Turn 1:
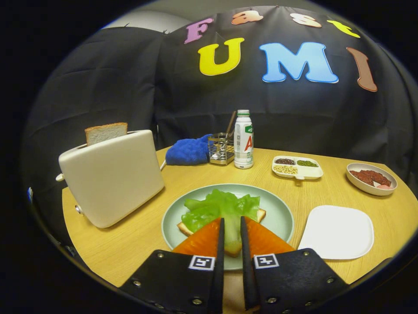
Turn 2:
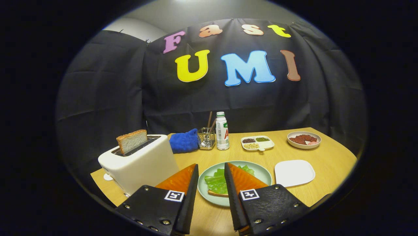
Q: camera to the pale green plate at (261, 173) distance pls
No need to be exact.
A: about 25 cm
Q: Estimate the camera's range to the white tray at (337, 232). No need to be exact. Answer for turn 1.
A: about 11 cm
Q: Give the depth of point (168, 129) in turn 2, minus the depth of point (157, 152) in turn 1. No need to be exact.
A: 14 cm
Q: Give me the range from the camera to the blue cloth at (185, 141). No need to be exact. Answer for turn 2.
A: about 50 cm
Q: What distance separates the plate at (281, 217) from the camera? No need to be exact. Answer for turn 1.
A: about 18 cm
